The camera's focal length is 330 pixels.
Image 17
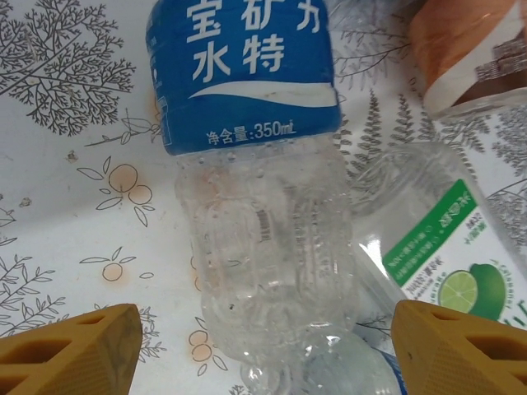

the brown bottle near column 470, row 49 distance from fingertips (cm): 13
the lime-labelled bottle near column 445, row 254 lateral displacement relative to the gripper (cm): right by 8
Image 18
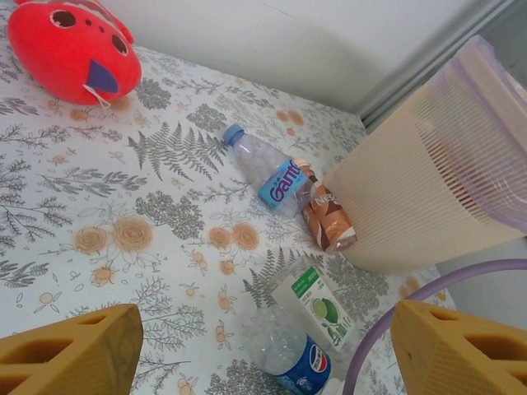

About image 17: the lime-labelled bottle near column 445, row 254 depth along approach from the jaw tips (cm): 5
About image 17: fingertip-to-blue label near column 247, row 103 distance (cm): 6
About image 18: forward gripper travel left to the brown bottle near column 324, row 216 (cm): 35
